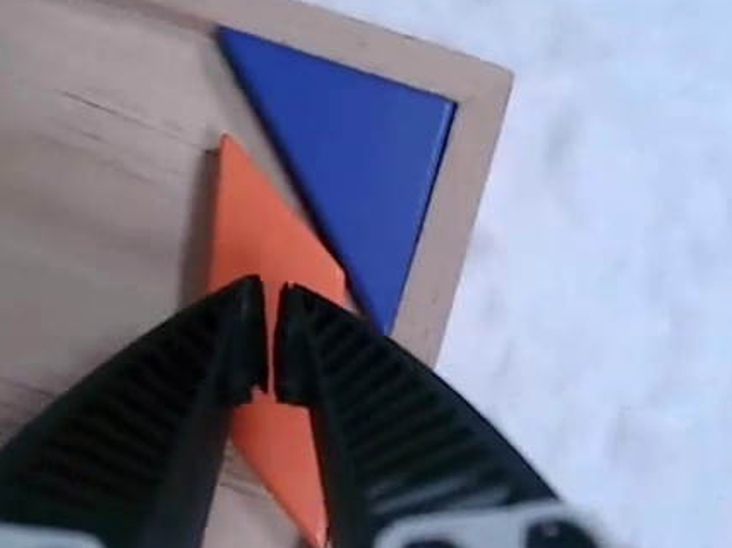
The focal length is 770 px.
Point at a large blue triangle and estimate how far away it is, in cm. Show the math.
Position in the image: (359, 137)
Edge pixels: (296, 184), (450, 102)
Size in the image = sqrt((450 - 296)**2 + (184 - 102)**2) = 174 px
True size ~ 3.4 cm
Depth = focal length * true size / size in the image = 770 * 3.4 / 174 = 15.0 cm
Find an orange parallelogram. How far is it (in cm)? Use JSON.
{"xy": [259, 237], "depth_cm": 14.3}
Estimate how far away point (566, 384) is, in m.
0.145
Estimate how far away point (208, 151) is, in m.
0.148
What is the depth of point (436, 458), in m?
0.090
